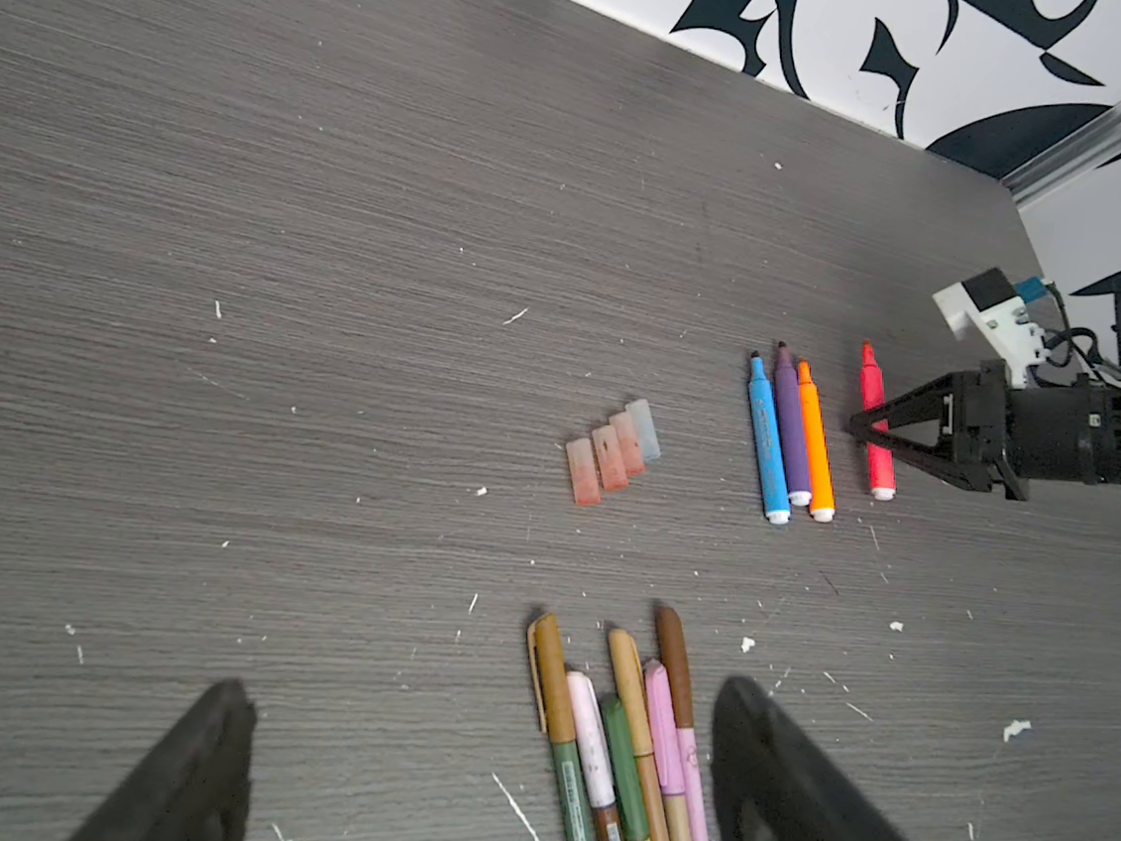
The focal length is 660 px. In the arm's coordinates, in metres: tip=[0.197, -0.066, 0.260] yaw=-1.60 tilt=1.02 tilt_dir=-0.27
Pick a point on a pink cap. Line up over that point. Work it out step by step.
Pink cap: at (653, 672)
Where the gripper would land: (263, 736)
Error right in the image ≈ 0.205 m
Error up in the image ≈ 0.028 m
Image right, in the arm's axes = (cos(yaw), sin(yaw)) = (cos(-1.60), sin(-1.60)) = (-0.029, -1.000)
Image up, in the arm's axes = (-sin(yaw), cos(yaw)) = (1.000, -0.029)
Move = error right × image right + error up × image up = 0.205 × (-0.029, -1.000) + 0.028 × (1.000, -0.029) = (0.022, -0.206) m
Target = tip + move = (0.197, -0.066) + (0.022, -0.206) = (0.219, -0.272) m
Distance to move = √(0.022² + (-0.206)²) = 0.207 m
Lined up already (within 0.02 m)? 0.207 ≥ 0.02, so no
